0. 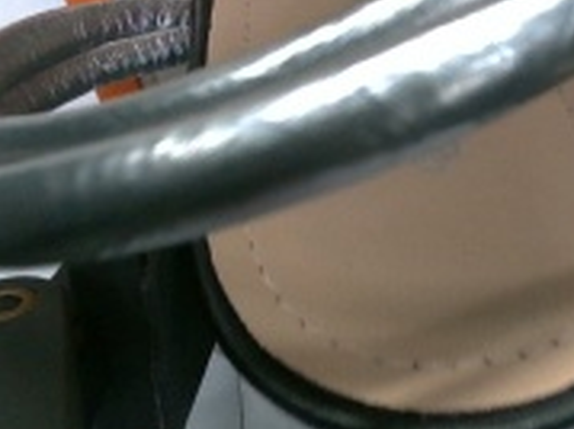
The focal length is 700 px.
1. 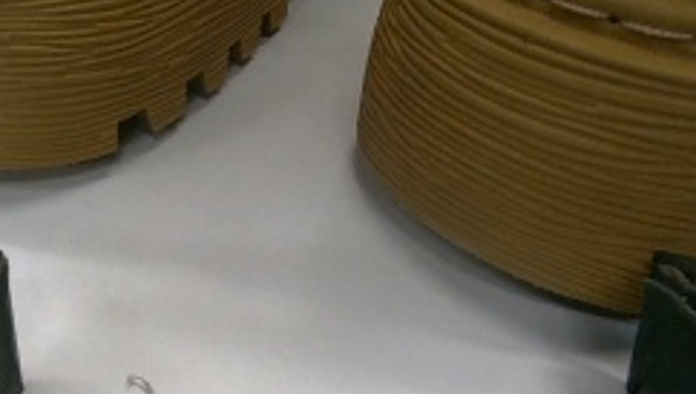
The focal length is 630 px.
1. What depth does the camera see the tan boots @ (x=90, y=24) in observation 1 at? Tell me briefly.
The camera is 10.7 centimetres from the tan boots @ (x=90, y=24) in observation 1.
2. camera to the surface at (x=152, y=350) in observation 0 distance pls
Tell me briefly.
The surface at (x=152, y=350) in observation 0 sits about 7.7 centimetres away.
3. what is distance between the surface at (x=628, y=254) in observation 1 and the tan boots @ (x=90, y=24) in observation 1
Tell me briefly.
About 9.7 centimetres, straight-line.
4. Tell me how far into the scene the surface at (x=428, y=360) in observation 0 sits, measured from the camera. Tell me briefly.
6.7 centimetres, roughly.
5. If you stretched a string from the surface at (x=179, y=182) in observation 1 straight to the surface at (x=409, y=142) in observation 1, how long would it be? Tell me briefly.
Roughly 5.0 centimetres in a straight line.
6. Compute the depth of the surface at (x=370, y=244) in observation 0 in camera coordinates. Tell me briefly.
7.3 centimetres from the camera.
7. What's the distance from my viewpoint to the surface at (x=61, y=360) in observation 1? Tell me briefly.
I'd estimate 9.6 centimetres.
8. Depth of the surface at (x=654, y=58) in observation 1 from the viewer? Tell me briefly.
About 9.0 centimetres from the camera.
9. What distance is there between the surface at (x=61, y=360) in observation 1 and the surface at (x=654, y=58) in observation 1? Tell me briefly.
They're about 9.8 centimetres apart.
